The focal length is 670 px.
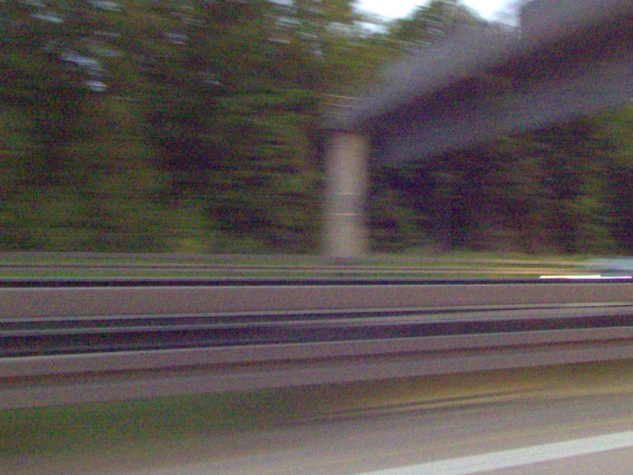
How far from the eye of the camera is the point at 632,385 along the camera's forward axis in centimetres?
682

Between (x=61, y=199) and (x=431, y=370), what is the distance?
117ft

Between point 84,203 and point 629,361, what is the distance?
3316cm

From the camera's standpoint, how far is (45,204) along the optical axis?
37.7 metres

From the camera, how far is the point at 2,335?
6050 mm

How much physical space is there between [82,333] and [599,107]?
52.9 feet

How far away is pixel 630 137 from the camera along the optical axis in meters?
49.9

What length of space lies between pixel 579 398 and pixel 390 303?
7.85 ft

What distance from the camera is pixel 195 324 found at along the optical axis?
705cm

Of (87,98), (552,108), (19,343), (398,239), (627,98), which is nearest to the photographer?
(19,343)

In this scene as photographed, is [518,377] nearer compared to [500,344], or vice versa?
[500,344]

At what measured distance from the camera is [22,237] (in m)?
36.5

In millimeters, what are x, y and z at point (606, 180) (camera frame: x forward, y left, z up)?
(62032, -27865, 5325)

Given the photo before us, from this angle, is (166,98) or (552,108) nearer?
(552,108)

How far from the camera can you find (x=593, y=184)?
206ft

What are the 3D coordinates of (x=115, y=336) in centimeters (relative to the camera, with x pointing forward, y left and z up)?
(657, 188, -91)

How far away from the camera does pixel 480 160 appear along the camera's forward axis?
191 ft

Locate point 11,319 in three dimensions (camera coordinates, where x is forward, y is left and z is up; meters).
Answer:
(4.62, 1.97, -0.52)

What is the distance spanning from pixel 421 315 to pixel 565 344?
1474 millimetres

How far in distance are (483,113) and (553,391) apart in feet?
58.4

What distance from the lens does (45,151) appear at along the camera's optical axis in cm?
4073

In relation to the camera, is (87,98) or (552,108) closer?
(552,108)

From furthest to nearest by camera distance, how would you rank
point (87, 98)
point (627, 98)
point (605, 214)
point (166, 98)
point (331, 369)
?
1. point (605, 214)
2. point (87, 98)
3. point (166, 98)
4. point (627, 98)
5. point (331, 369)
